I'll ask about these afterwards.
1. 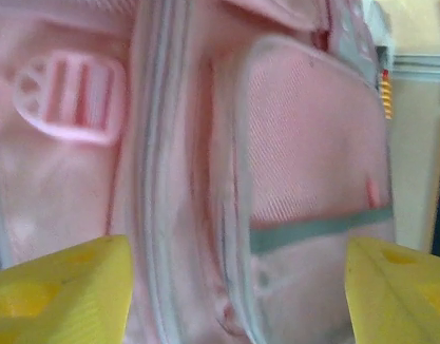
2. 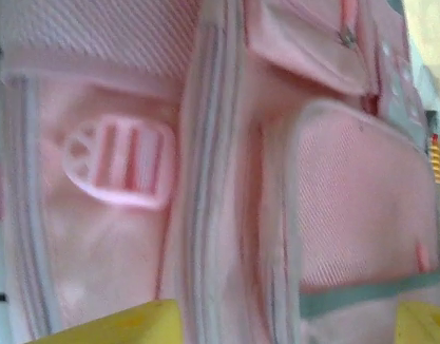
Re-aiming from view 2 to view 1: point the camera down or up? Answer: down
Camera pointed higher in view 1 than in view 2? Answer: no
